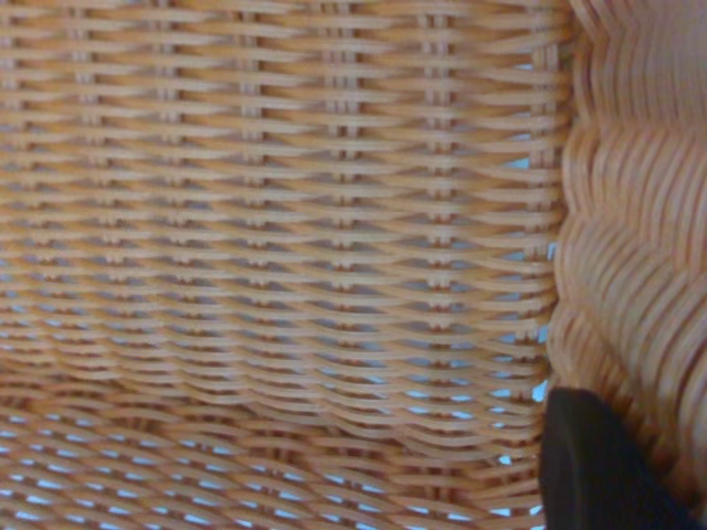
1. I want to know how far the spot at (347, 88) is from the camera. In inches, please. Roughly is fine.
roughly 7 in
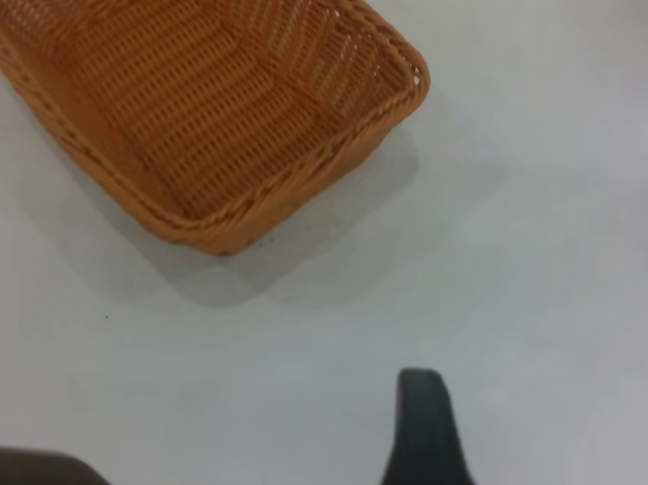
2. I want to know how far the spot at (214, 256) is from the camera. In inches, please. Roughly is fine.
roughly 18 in
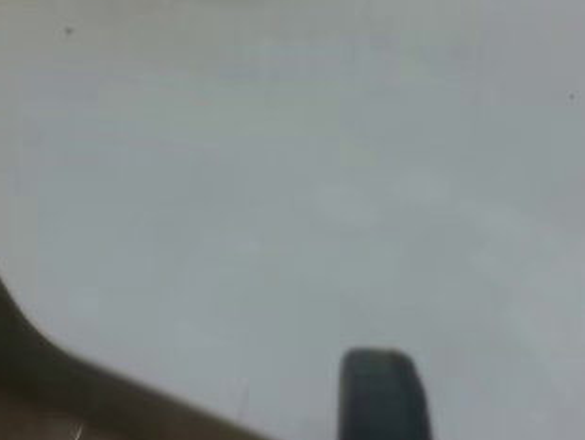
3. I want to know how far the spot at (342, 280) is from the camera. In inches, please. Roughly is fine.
roughly 16 in
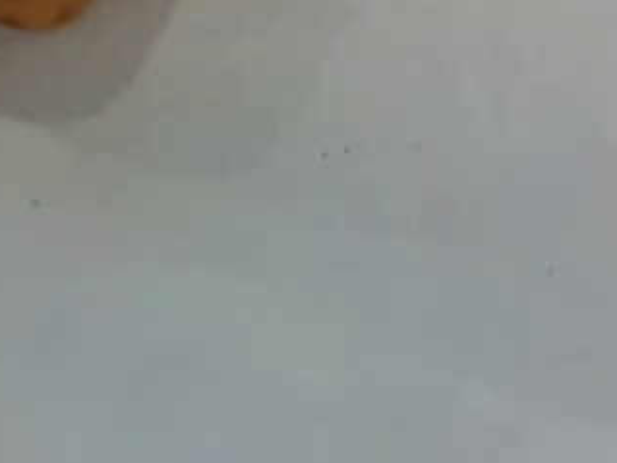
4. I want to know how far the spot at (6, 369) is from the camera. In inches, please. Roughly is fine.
roughly 16 in
